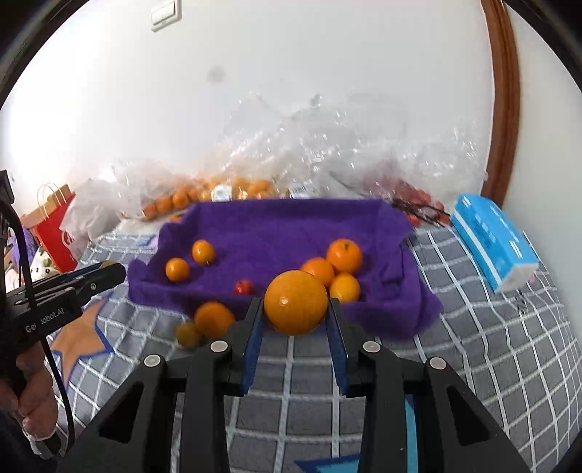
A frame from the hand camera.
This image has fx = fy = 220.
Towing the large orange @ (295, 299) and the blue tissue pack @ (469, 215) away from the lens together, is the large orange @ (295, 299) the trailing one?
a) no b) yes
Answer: b
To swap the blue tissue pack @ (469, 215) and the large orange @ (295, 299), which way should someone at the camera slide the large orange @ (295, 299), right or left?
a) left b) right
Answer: b
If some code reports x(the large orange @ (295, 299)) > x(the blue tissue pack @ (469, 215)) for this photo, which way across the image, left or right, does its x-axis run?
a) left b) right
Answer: a
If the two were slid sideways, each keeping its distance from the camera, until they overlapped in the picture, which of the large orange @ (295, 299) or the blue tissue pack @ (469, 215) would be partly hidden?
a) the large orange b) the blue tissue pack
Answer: b
